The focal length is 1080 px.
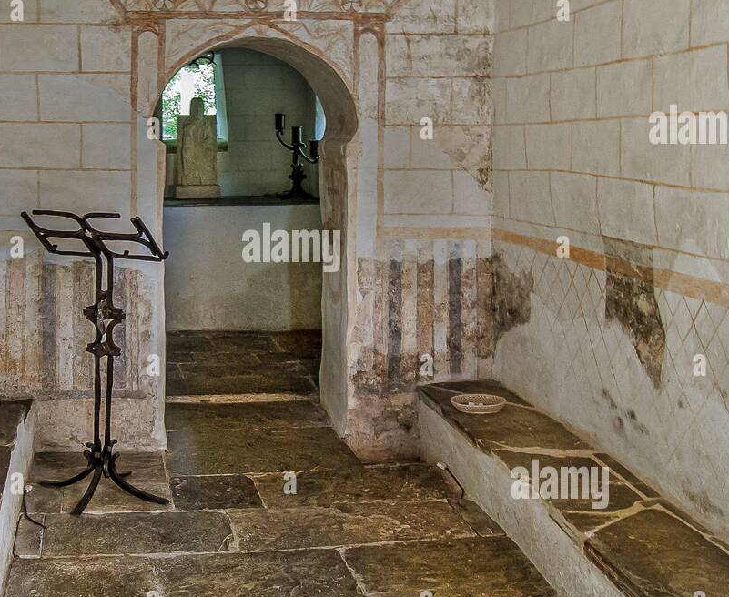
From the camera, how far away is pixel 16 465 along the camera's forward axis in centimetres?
486

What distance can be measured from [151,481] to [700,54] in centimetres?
327

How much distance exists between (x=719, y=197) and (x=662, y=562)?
4.13ft

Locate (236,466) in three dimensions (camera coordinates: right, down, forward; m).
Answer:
(-0.69, 0.90, 5.74)

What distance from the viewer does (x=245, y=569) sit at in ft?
14.4

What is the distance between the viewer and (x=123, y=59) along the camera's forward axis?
5.61 meters

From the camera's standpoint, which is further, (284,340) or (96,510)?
(284,340)

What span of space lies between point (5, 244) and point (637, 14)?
10.9ft

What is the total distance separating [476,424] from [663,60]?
198 cm

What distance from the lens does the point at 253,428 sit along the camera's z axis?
21.1 ft

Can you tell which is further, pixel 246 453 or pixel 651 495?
pixel 246 453

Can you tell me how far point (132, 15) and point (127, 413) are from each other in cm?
214

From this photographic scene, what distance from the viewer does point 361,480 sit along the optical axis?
5585 mm

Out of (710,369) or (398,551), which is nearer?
(710,369)

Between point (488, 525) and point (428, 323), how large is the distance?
1.51m

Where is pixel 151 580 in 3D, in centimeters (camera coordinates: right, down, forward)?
(-85, 112, 425)

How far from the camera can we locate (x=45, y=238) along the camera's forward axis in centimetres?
504

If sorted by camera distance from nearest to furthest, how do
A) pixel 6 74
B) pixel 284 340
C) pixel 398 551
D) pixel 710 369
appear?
pixel 710 369, pixel 398 551, pixel 6 74, pixel 284 340

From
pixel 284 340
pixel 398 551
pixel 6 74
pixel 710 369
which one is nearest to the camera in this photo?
pixel 710 369

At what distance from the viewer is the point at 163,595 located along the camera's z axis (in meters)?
4.12

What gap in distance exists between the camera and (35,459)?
567 cm

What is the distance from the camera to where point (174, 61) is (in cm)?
567

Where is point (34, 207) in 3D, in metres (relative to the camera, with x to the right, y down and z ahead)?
(-1.74, -0.48, 5.59)
